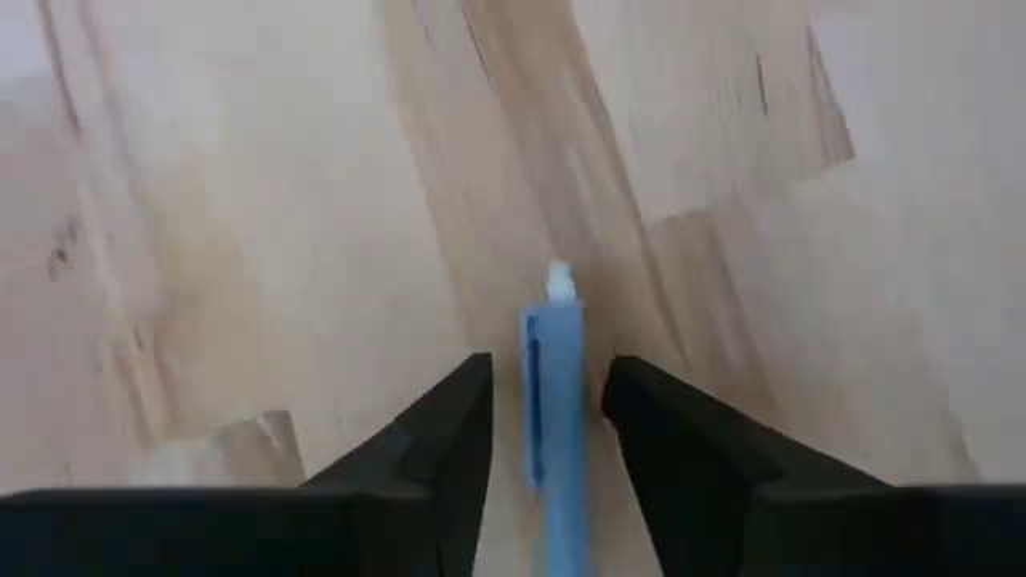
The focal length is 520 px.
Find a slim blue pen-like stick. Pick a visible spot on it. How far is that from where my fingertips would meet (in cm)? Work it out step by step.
Where the fingertips would meet: pixel (560, 378), depth ≈ 10.9 cm
Slim blue pen-like stick: pixel (552, 407), depth ≈ 11.0 cm
Forward = object depth − fingertip depth = 11.0 − 10.9 = 0.1 cm
Right of the fingertips ≈ -0.2 cm
Down from the fingertips ≈ 0.7 cm
Distance = √(forward² + right² + down²) = √(0.1² + (-0.2)² + 0.7²) = 0.7 cm
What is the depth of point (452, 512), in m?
0.065
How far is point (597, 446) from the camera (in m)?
0.110
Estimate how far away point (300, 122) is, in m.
0.115
